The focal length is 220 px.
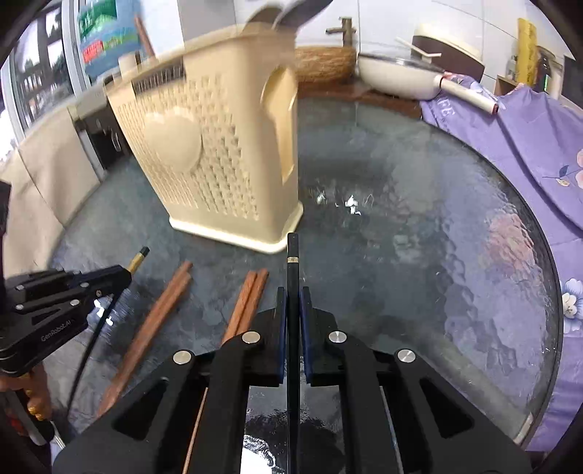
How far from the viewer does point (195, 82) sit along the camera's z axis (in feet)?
0.29

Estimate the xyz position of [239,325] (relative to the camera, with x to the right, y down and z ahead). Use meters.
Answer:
(-0.034, 0.059, 0.138)

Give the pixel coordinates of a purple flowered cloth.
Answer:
(528, 153)

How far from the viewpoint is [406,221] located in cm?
19.6

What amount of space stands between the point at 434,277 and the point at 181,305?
0.667 feet

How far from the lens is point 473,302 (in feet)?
0.43

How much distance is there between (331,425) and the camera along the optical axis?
0.309ft

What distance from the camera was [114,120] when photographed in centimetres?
54.1

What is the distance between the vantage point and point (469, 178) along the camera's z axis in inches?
9.56

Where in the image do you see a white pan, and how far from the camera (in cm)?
[397, 77], 45.0 cm

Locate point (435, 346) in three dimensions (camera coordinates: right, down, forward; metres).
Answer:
(0.099, 0.076, 0.116)

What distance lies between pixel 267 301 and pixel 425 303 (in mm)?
117

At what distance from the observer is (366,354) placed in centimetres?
6.6

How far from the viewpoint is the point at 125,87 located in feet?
0.32

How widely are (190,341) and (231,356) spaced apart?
0.312ft

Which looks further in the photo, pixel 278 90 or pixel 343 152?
pixel 343 152

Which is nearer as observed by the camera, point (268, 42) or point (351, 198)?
point (268, 42)

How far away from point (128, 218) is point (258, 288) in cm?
22.0

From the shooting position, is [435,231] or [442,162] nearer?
[435,231]
